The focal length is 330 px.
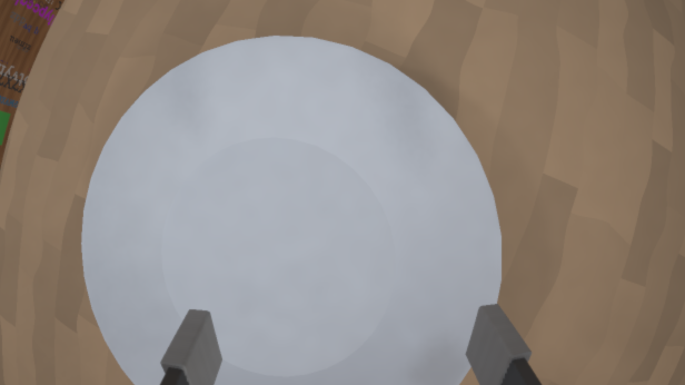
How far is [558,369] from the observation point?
0.150m

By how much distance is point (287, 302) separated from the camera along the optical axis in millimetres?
156

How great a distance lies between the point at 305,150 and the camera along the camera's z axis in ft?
0.523

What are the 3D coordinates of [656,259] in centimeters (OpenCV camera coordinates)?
(21.2, 4.6, 14.9)

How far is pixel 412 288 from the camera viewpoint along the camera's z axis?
0.493 ft

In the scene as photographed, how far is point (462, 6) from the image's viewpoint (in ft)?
0.537

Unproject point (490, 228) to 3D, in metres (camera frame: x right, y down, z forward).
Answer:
(0.065, 0.016, 0.135)

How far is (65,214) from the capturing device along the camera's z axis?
17.0 cm

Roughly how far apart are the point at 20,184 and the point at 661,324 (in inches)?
19.54

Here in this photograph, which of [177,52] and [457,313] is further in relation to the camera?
[177,52]

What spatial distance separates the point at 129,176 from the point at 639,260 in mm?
312

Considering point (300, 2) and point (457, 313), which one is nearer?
point (457, 313)

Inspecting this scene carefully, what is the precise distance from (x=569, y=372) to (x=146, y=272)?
25.7 centimetres

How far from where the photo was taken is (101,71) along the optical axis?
0.174m

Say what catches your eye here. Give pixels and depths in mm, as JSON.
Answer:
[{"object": "plate", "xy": [293, 223], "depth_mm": 158}]

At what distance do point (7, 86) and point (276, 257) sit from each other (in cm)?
52.4

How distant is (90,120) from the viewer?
0.172 metres
